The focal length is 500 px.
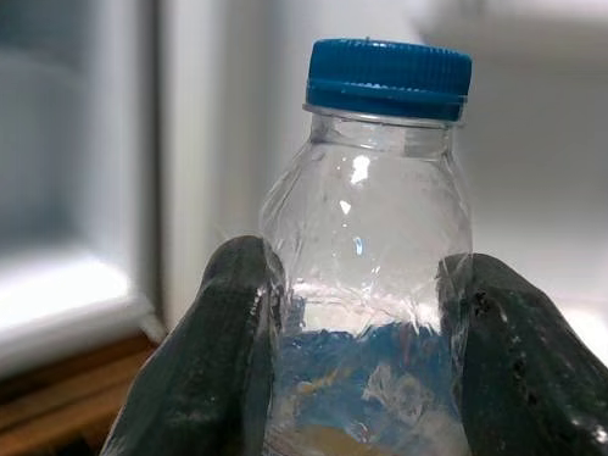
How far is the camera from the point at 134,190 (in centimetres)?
40.1

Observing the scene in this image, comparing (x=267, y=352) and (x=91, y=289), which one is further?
(x=91, y=289)

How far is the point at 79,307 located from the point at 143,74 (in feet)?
0.646

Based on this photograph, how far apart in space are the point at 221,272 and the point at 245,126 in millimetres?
241

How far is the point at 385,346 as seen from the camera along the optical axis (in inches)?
3.37

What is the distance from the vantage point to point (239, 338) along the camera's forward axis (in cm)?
6.6

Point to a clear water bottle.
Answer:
[371, 304]

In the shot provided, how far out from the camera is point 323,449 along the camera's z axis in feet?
0.291

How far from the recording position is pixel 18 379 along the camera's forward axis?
1.279 ft

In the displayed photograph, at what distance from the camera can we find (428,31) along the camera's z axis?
0.283 meters

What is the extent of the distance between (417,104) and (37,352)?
1.317 feet

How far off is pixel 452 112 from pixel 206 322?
5.1 centimetres

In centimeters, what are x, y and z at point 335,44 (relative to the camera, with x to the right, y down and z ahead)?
(0.5, -3.0, 8.0)

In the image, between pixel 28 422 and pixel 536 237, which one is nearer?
pixel 536 237

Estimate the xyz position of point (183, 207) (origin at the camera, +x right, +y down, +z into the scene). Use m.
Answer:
(-0.086, -0.014, 0.355)

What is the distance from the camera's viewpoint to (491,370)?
0.075 meters

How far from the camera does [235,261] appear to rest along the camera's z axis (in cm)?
9.3

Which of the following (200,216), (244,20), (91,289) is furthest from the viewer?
(91,289)
